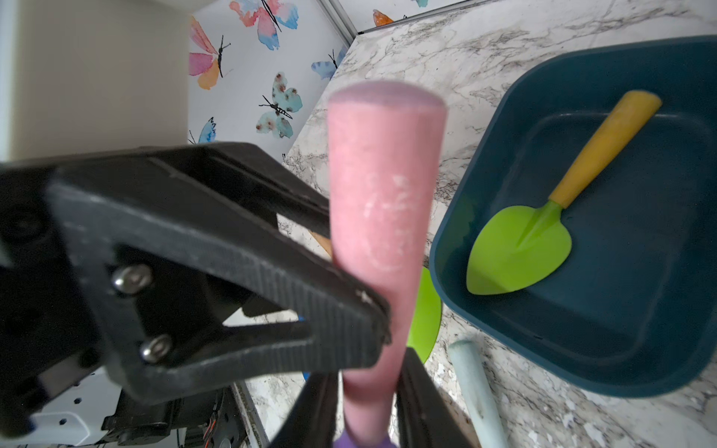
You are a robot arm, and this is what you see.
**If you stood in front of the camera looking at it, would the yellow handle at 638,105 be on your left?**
yes

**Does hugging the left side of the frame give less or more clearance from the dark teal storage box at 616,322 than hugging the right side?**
more

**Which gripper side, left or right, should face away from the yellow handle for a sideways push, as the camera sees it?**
left

